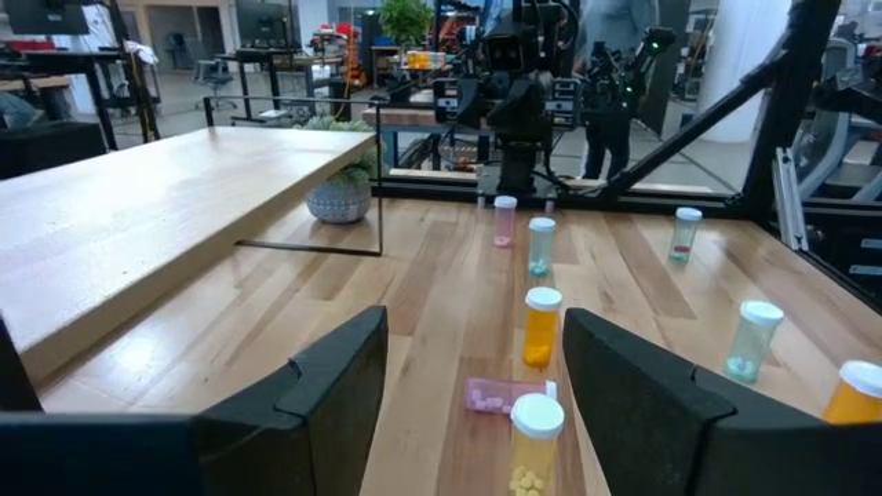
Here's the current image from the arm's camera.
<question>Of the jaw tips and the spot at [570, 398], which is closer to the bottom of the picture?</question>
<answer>The spot at [570, 398].</answer>
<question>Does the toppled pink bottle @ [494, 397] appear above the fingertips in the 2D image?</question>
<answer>No.</answer>
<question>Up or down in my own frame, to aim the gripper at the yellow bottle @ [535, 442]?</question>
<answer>down</answer>
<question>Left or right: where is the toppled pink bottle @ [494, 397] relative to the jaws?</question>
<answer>right</answer>
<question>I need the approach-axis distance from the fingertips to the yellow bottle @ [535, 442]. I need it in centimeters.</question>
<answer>8.8</answer>
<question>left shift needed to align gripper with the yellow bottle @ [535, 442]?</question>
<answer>No.</answer>
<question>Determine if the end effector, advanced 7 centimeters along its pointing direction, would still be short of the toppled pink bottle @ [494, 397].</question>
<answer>Yes.</answer>
